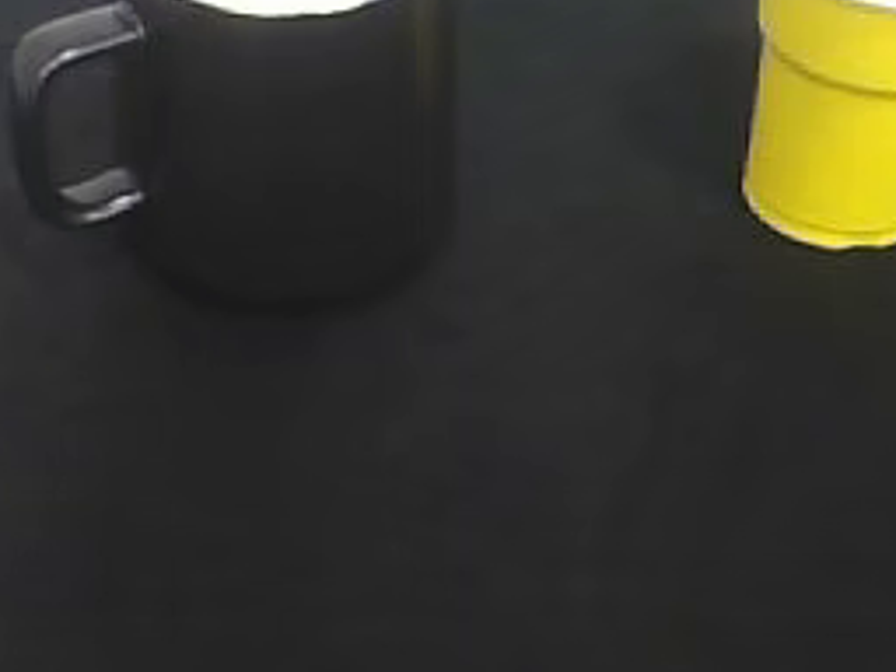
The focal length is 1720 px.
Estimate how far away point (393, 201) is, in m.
0.414
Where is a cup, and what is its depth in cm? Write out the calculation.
Location: (274, 29)
Opposite edges: (12, 70), (449, 70)
Size in the image = 449 - 12 = 437 px
True size ~ 10.2 cm
Depth = focal length * true size / size in the image = 1720 * 10.2 / 437 = 40.1 cm
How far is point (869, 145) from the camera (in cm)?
41.2
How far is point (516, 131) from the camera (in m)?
0.474
